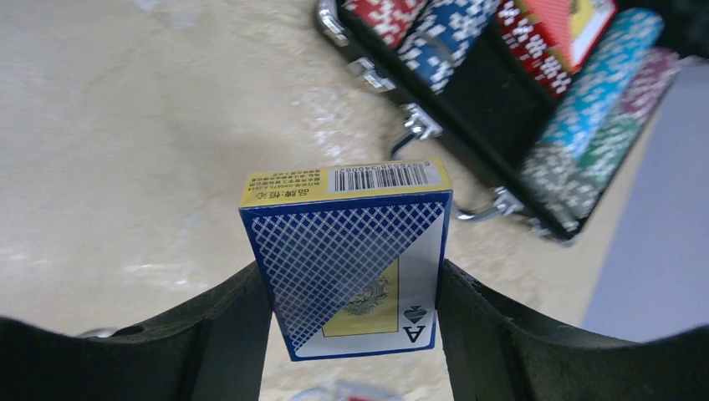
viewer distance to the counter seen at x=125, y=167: 21.1 cm.
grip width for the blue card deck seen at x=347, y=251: 6.1 cm.
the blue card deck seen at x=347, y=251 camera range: 11.6 cm.
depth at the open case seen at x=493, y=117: 29.3 cm.
